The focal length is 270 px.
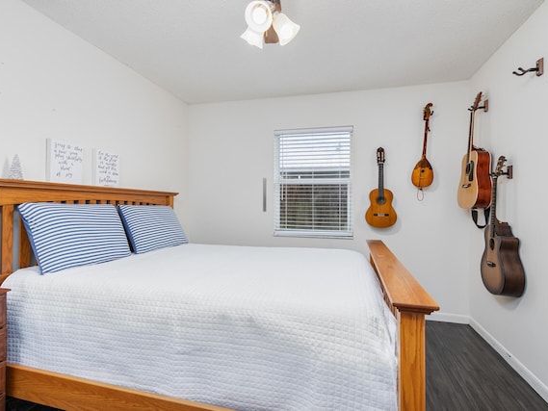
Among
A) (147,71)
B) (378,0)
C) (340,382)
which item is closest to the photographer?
(340,382)

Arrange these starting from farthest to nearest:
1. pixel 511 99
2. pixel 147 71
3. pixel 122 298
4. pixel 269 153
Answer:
pixel 269 153 → pixel 147 71 → pixel 511 99 → pixel 122 298

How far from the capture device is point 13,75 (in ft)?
5.60

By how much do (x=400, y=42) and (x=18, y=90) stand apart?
2652 millimetres

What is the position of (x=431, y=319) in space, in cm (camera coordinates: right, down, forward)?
(163, 117, 277)

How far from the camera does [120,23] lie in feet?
6.39

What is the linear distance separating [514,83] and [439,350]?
6.89ft

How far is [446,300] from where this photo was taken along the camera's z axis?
2.73m

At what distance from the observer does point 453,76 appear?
2.62 metres

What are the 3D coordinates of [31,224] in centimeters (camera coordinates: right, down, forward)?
(-133, 11, 154)

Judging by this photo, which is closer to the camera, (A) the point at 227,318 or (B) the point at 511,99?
(A) the point at 227,318

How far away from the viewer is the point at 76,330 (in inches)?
51.4

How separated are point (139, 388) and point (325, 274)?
1010 mm

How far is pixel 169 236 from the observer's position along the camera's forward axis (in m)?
2.43

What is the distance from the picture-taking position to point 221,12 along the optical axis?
1.79 m

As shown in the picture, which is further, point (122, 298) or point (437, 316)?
point (437, 316)

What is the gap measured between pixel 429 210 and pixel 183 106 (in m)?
3.08

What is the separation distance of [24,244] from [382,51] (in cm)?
290

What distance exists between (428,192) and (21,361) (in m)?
3.30

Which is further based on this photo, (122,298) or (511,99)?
(511,99)

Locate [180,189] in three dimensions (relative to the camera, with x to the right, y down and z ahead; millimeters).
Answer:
(-1130, -199, 3351)

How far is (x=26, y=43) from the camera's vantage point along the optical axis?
1775mm

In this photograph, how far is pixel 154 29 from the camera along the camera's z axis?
2.00 m
